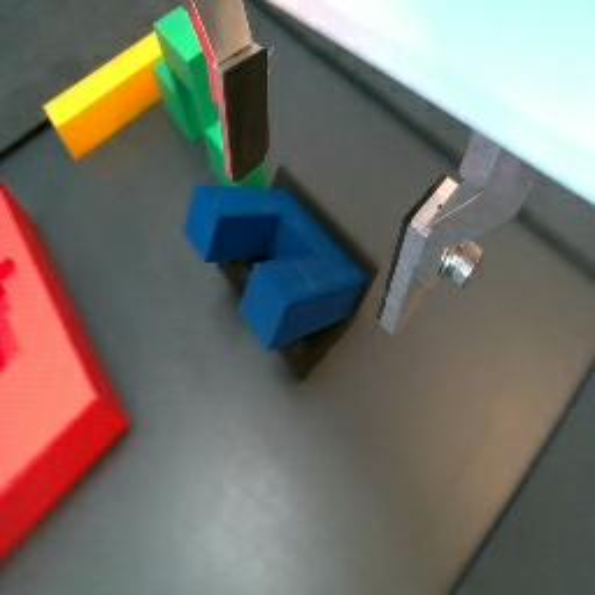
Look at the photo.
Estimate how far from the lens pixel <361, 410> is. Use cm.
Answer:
It's about 28.1 centimetres away.
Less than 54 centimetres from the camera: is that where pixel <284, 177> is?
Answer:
yes
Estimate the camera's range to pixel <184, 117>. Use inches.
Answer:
Around 15.3 inches.
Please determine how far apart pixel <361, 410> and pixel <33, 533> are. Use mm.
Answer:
252 millimetres
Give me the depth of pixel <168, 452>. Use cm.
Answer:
The depth is 28.0 centimetres.
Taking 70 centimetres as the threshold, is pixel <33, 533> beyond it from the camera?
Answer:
no
